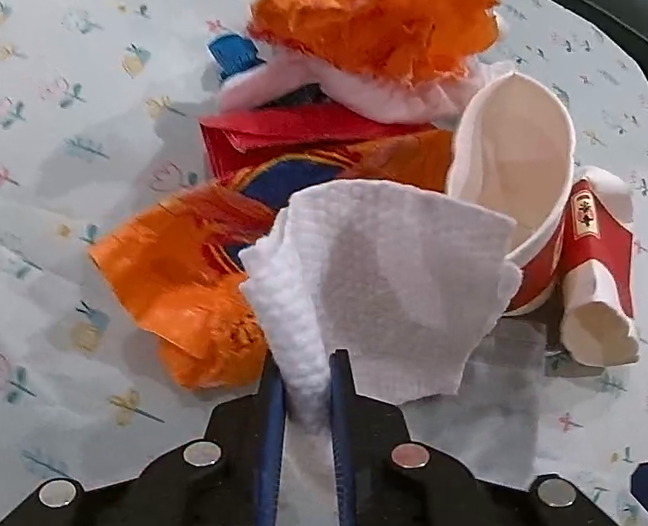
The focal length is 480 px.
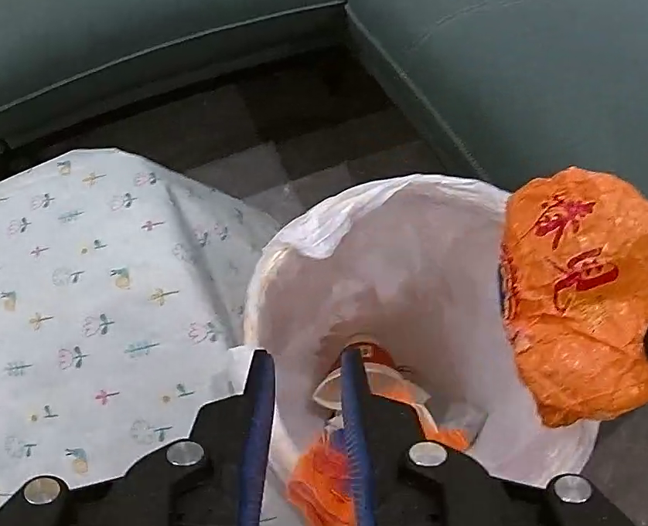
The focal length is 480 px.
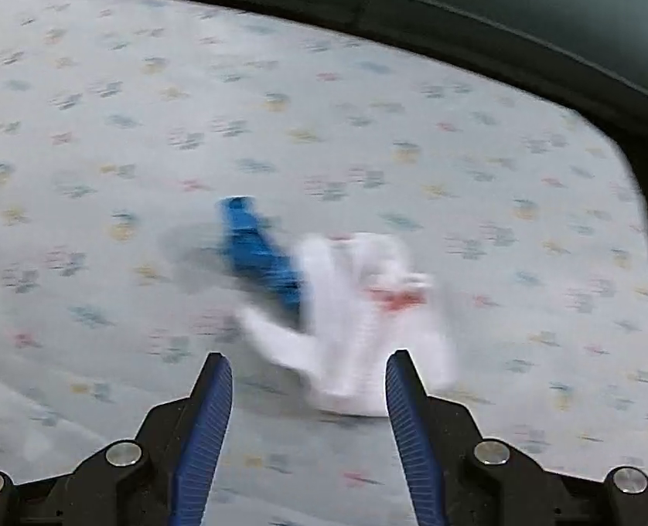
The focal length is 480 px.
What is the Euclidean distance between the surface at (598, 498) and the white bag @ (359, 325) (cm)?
Somewhere around 17.6 centimeters.
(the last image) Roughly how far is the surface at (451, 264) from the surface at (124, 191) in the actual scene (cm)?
approx 20.8 centimeters
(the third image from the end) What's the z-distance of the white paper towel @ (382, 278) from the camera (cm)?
It's about 13.2 centimeters away.
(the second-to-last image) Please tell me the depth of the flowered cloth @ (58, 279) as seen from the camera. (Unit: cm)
Estimated at 32.1 centimeters.
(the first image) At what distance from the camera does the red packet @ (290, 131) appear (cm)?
It's about 17.3 centimeters away.
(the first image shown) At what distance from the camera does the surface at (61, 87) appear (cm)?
It's 19.7 centimeters away.
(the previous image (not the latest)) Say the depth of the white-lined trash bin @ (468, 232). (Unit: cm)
Depth: 37.6 centimeters.
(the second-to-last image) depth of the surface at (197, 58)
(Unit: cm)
About 73.3 centimeters from the camera.
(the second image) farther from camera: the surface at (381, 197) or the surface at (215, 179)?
The surface at (215, 179) sits farther back.
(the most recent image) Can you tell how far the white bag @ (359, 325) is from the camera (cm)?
It's about 24.3 centimeters away.
